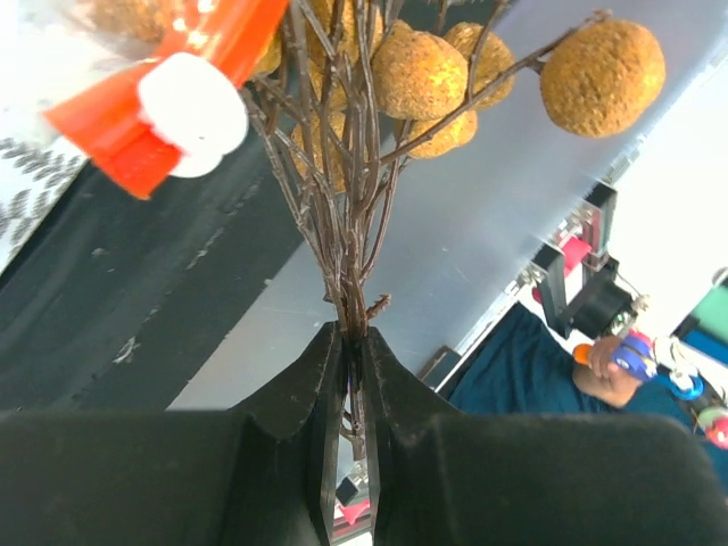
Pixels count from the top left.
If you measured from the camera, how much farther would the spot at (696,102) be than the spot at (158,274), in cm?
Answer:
Approximately 46.1 cm.
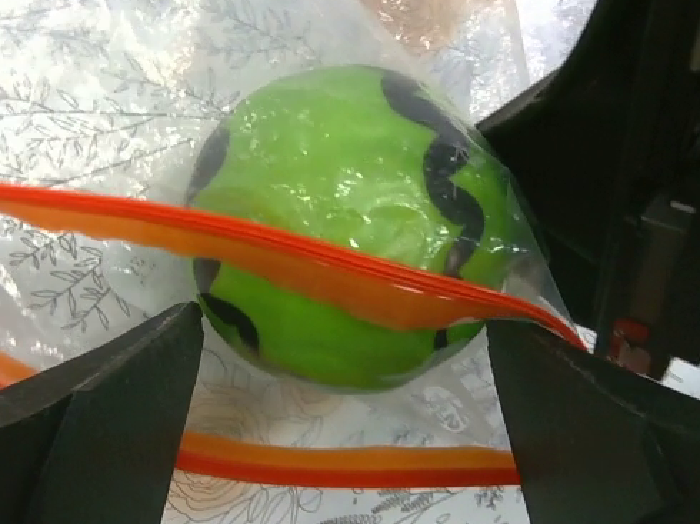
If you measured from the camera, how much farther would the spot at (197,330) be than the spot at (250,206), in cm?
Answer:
Approximately 3.8 cm.
